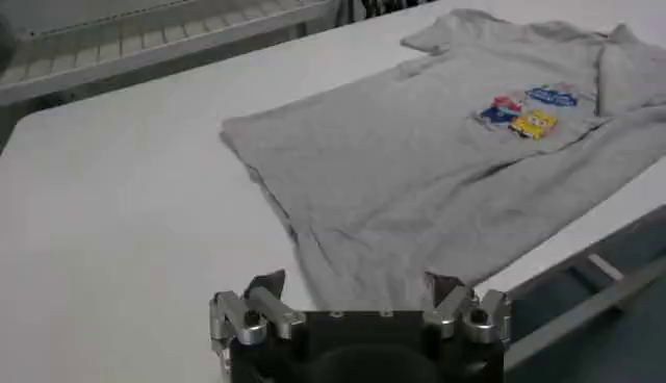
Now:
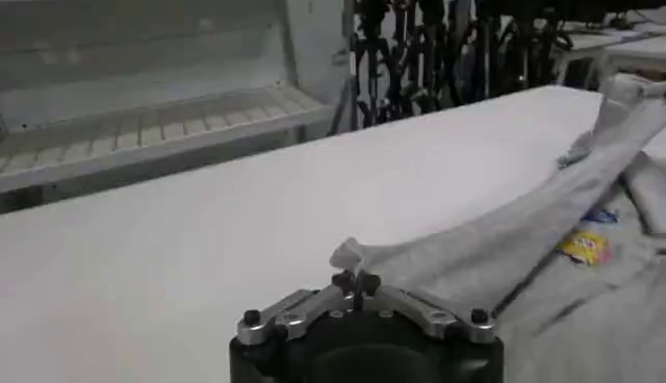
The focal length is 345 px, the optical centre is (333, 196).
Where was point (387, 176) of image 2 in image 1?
[366, 66]
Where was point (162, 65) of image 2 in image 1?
out of view
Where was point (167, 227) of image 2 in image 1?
[175, 115]
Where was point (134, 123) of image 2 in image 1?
[136, 27]
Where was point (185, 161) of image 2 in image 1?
[191, 66]
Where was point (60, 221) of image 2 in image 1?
[88, 114]
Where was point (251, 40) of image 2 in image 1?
out of view
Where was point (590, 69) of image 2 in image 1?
out of view
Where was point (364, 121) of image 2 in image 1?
[366, 13]
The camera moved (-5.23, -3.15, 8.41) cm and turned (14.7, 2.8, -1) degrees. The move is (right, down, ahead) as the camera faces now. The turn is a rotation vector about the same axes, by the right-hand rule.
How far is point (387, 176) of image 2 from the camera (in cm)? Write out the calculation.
In image 1: (366, 66)
Lens distortion: small
Without the rotation = (366, 66) rotated by (-14.7, -2.8, 1) degrees = (349, 161)
Disparity in x = 349 − 387 = -38 px
Pixels from centre = 349 − 333 = 16 px
Depth = (focal length × move right − pixels from centre × move ahead) ÷ disparity = (345 × (-5.23) − 16 × 8.41) ÷ (-38) = (-1804.35 − 134.56) ÷ (-38) = -1938.91 ÷ (-38) = 51.0 cm
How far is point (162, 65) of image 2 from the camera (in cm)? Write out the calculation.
In image 1: out of view, so can't triangulate
Estimated depth ≈ 111.1 cm
